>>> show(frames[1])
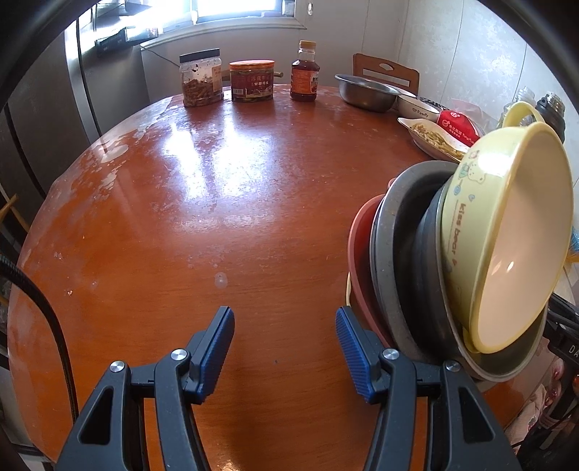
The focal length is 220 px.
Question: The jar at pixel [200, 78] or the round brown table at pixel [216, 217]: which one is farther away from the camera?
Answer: the jar

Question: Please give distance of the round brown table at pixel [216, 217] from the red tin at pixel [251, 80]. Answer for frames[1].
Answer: ~36.8 cm

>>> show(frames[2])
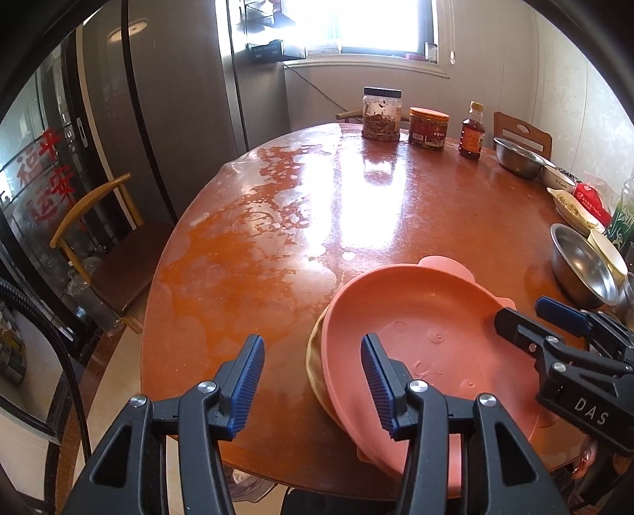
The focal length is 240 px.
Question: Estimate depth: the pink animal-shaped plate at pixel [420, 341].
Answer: ~14.7 cm

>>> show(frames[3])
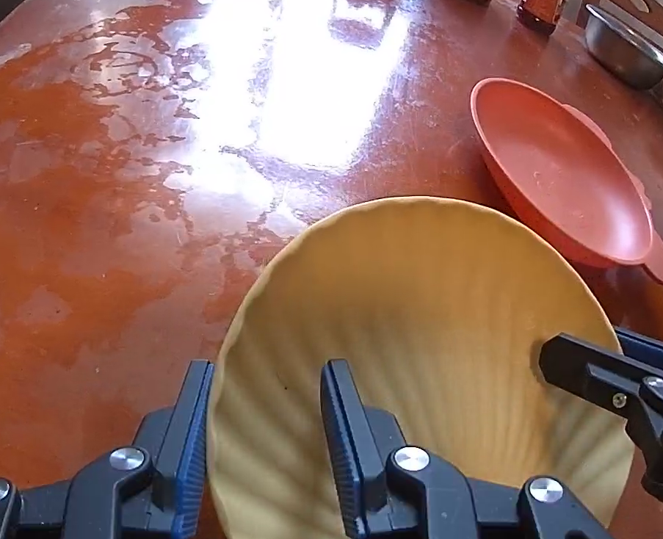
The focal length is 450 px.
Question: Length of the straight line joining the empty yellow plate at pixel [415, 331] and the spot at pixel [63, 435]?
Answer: ~12.1 cm

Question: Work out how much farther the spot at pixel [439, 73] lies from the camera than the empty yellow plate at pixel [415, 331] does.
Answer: ~16.4 cm

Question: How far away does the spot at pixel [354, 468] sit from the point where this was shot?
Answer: ~8.2 cm

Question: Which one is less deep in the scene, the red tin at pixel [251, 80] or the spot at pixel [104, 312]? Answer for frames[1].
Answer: the spot at pixel [104, 312]

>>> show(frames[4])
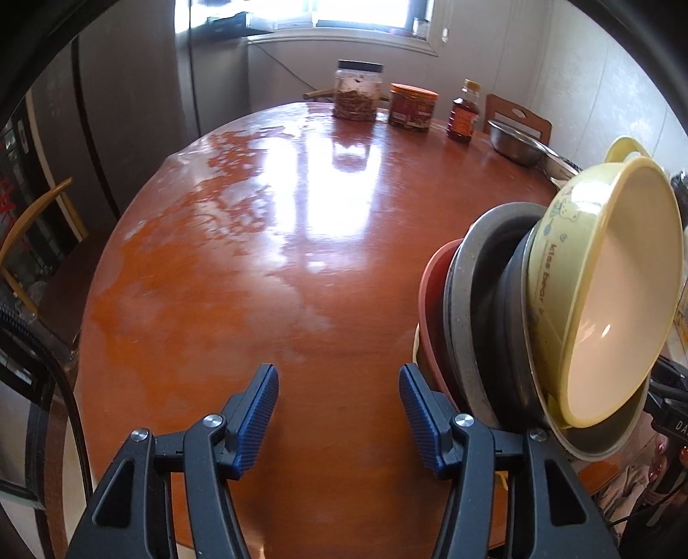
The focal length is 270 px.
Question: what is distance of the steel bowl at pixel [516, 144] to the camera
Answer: ~41.8 cm

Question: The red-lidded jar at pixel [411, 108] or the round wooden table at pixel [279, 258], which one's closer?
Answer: the round wooden table

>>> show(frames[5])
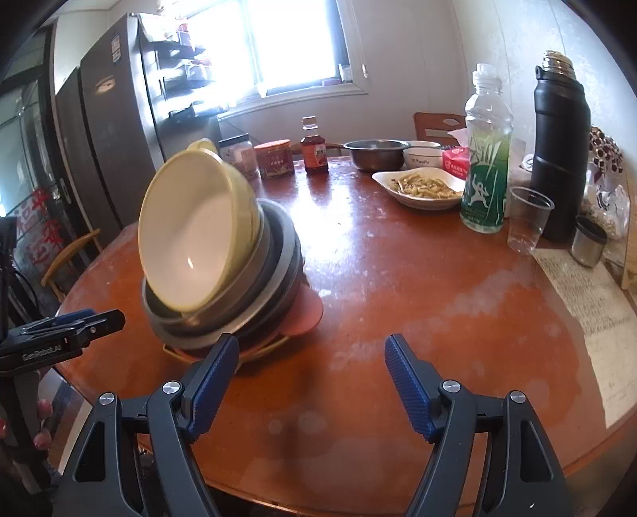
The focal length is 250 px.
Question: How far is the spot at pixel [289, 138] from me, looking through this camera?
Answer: ~133.8 cm

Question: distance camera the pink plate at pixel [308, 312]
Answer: ~18.1 cm

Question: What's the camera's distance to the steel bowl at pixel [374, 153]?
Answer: ~50.2 cm

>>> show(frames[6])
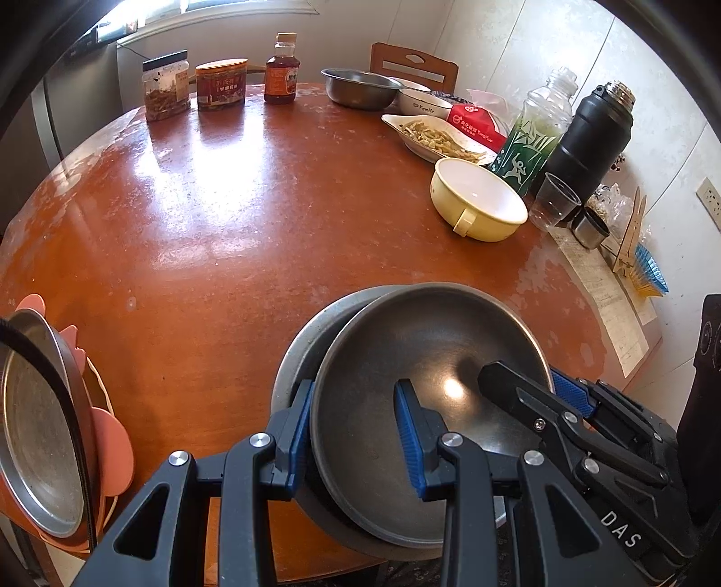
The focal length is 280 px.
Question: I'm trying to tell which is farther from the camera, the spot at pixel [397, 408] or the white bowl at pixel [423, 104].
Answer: the white bowl at pixel [423, 104]

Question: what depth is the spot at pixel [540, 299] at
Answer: ~25.1 cm

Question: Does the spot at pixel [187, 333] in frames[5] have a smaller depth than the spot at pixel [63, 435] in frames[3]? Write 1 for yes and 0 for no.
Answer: 0

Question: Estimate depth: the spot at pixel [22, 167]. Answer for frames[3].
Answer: ~16.6 cm

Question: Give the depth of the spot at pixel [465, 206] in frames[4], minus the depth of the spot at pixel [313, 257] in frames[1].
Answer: 10.2 cm

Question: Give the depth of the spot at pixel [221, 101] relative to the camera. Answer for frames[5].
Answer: ~104.6 cm

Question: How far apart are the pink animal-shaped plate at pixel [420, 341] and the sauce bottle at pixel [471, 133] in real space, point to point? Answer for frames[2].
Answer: ~56.5 cm

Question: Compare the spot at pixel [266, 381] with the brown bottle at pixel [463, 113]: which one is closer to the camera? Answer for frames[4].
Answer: the spot at pixel [266, 381]

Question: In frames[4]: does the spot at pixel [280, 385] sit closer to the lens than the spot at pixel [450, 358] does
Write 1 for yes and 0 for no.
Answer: 0

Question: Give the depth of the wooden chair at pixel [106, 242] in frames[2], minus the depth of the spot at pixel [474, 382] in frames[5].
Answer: 98.7 cm

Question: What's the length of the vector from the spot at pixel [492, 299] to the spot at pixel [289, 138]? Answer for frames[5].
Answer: ~145.9 cm

